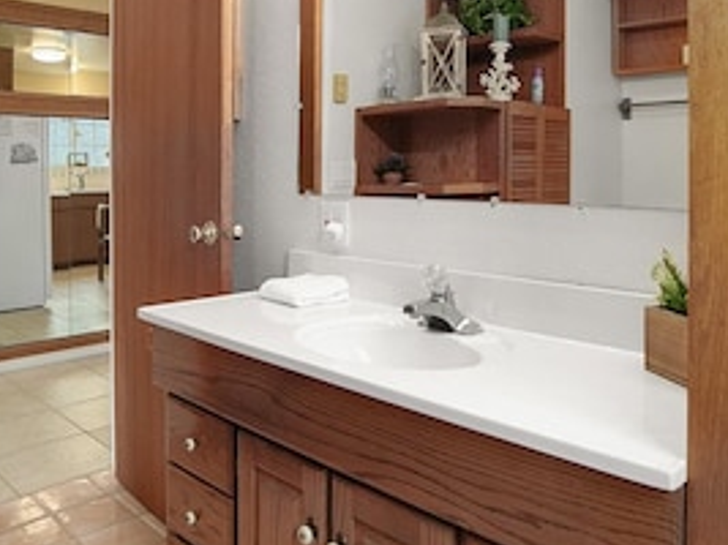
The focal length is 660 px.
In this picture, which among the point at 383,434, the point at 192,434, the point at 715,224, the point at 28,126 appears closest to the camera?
the point at 715,224

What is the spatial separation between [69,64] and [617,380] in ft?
13.6

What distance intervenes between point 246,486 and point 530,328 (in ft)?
2.12

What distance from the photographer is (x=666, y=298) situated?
1.07 metres

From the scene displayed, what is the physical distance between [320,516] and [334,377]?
280 mm

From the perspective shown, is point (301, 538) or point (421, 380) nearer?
point (421, 380)

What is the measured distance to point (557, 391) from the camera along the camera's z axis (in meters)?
1.02

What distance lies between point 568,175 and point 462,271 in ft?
1.12

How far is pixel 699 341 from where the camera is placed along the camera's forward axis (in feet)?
2.30

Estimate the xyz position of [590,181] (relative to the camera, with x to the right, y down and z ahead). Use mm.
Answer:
(452, -188, 1283)

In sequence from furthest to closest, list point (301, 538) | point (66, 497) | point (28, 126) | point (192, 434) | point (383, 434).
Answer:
point (28, 126), point (66, 497), point (192, 434), point (301, 538), point (383, 434)

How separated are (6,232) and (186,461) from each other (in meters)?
3.36

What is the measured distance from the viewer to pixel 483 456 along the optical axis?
94 cm

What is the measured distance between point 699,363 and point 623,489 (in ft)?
0.59

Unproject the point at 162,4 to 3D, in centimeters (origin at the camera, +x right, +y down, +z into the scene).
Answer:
(-62, -84, 199)

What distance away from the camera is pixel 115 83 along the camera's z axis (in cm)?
232

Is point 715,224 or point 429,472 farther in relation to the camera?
point 429,472

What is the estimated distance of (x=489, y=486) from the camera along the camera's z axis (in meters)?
0.94

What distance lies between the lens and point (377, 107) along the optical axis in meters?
1.64

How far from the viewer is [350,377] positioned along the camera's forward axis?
1.07 metres

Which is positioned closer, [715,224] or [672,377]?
[715,224]

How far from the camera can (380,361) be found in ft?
4.73

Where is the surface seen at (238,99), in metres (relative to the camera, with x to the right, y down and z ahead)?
(-0.38, -0.55, 2.02)
